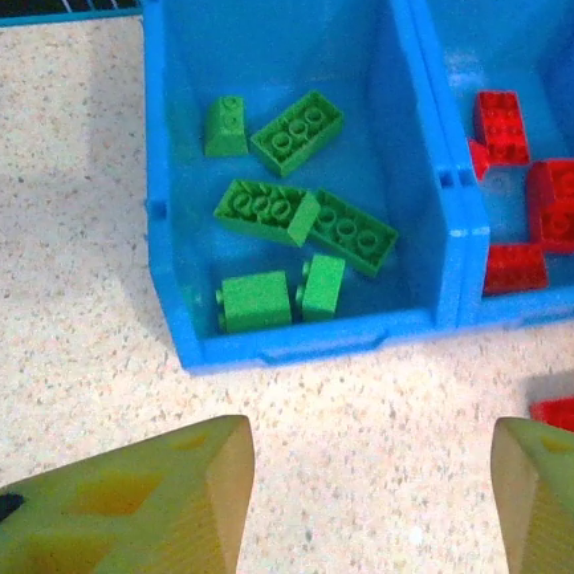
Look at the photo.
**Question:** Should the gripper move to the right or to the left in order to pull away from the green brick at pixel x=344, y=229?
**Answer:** right

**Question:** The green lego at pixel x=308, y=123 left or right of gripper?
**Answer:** left

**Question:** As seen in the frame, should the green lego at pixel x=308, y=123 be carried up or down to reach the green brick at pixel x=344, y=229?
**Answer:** down

